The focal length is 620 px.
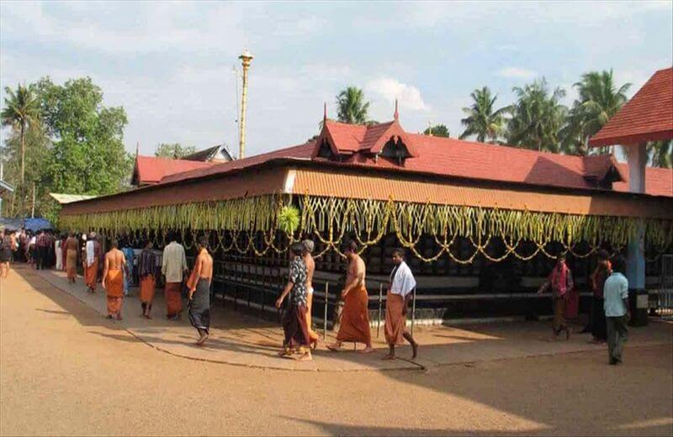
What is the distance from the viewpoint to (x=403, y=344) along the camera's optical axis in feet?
35.4

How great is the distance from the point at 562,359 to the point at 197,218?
7218 mm

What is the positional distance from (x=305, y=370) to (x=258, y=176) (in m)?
3.34

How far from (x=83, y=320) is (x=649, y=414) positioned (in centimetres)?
1025

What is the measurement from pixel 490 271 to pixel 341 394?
350 inches

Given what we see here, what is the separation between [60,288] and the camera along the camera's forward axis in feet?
61.6

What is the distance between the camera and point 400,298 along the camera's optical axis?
9266 mm

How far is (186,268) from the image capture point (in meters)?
12.7

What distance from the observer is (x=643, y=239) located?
1433cm

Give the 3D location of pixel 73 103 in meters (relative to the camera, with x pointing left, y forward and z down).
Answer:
(19.82, 47.09, -8.66)

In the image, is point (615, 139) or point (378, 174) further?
point (615, 139)

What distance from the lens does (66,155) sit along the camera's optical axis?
40156 millimetres

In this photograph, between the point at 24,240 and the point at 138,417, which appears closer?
the point at 138,417

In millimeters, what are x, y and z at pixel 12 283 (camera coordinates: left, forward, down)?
(10362, 19953, 2083)

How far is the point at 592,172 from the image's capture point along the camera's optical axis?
23.2 meters

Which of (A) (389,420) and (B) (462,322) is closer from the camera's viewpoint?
(A) (389,420)

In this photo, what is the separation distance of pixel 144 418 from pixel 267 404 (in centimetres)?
134

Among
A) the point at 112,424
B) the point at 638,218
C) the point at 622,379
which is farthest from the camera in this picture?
the point at 638,218

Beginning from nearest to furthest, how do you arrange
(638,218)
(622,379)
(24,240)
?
(622,379) → (638,218) → (24,240)

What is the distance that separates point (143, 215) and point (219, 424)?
36.2 feet

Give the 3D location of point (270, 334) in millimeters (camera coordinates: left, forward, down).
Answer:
(1220, 11539, 2137)

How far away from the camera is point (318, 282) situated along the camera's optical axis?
13.1m

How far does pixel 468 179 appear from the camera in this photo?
36.9ft
